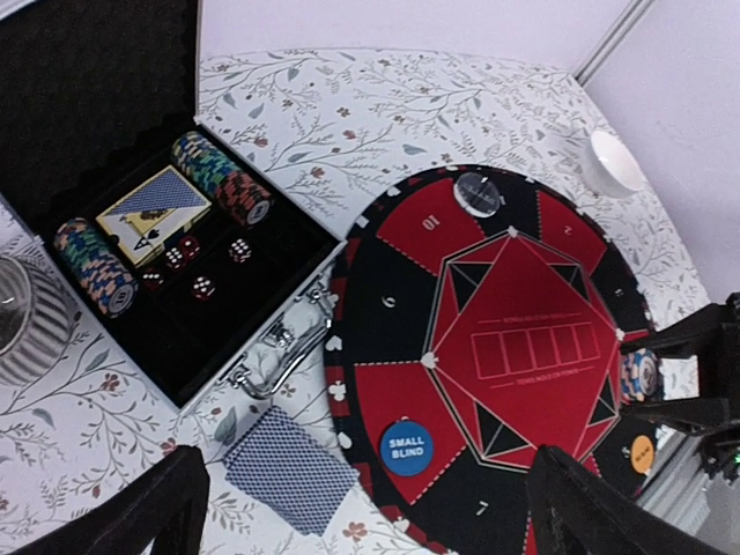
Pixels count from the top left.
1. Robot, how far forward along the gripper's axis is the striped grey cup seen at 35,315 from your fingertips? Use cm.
11.4 cm
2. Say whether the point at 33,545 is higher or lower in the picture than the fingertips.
lower
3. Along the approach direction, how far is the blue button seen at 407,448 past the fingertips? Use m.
0.157 m
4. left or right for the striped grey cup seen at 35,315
left
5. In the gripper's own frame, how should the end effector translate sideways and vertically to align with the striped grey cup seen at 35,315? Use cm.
left 23.7 cm; down 3.1 cm
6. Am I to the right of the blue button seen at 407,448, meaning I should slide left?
no
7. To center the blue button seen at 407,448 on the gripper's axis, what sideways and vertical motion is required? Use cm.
right 3.4 cm; down 18.3 cm
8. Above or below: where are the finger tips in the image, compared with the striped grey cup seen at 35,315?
below
